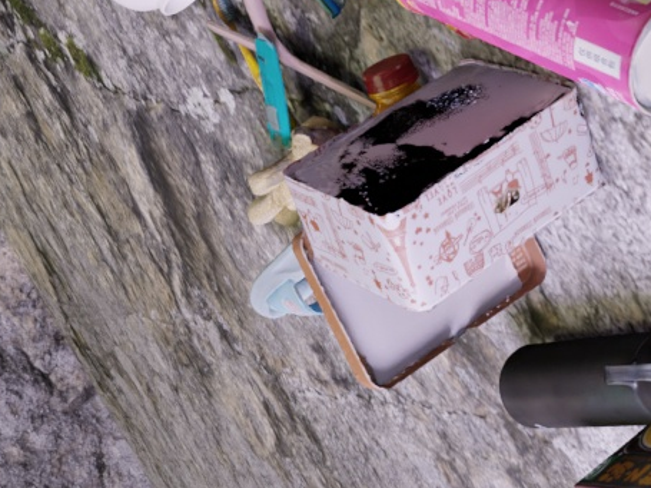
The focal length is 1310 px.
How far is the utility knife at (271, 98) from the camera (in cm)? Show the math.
Edges: (264, 37), (283, 147)
Physical size across the view ≈ 9.9 cm
Size in pixels = √((283 − 264)² + (147 − 37)²) = 112 px
Depth = focal length × physical size / size in pixels = 1310 × 9.9 / 112 = 115.8 cm
